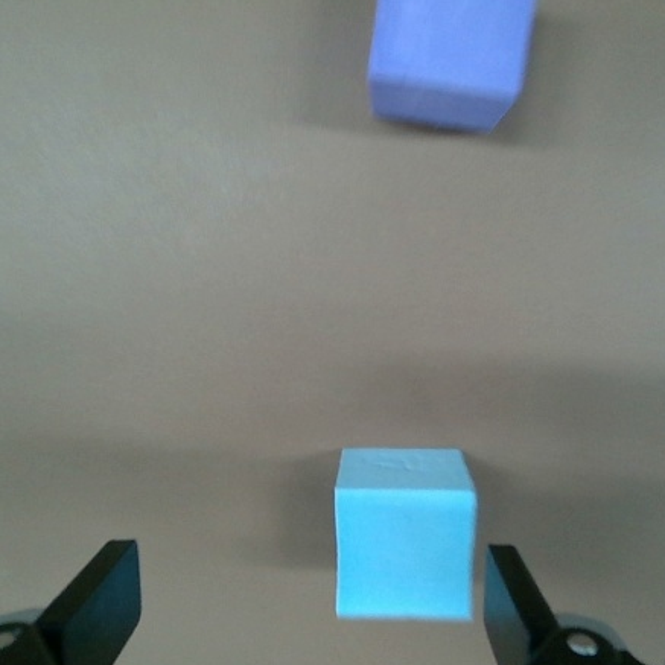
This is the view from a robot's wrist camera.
Euclidean distance to the blue block at column 405, row 501 from fingertips ... 0.091 m
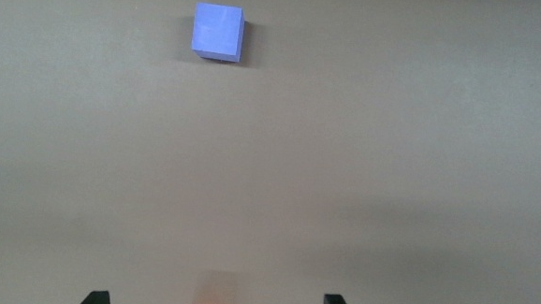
Euclidean distance to the blue block from fingertips ... 0.386 m
